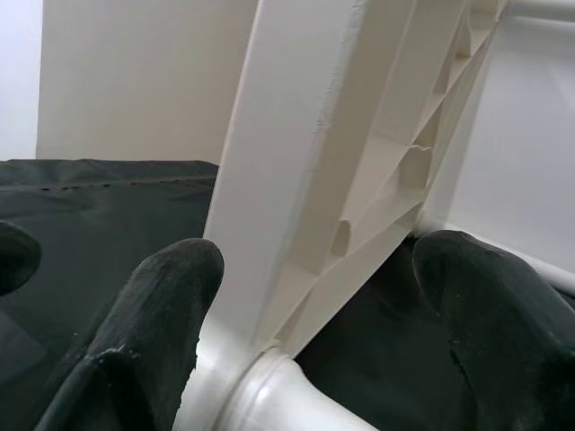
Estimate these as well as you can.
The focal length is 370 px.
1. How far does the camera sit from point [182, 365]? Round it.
7 cm
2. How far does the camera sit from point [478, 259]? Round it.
8 cm
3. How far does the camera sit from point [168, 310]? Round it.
7 cm
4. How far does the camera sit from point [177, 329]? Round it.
7 cm
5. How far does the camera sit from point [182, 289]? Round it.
7 cm
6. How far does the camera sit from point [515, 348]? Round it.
6 cm
